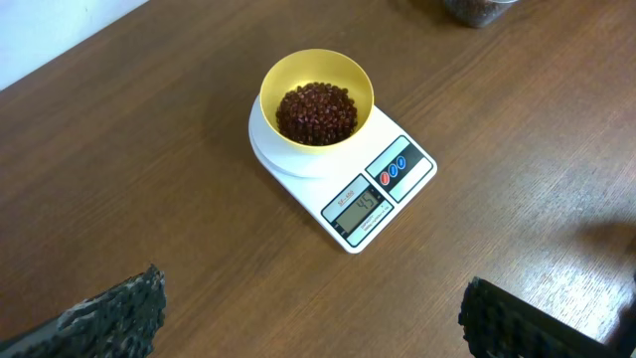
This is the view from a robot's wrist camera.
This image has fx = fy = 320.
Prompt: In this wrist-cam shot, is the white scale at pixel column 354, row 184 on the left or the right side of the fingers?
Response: Right.

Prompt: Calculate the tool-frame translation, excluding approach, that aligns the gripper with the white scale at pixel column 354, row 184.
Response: Right: 41 mm; down: 98 mm.

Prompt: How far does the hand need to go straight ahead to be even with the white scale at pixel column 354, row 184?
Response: ~262 mm.

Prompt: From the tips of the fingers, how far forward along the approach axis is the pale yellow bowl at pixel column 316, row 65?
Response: ~322 mm.

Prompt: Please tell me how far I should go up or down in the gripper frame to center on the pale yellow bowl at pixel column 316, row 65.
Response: Up: 27 mm.

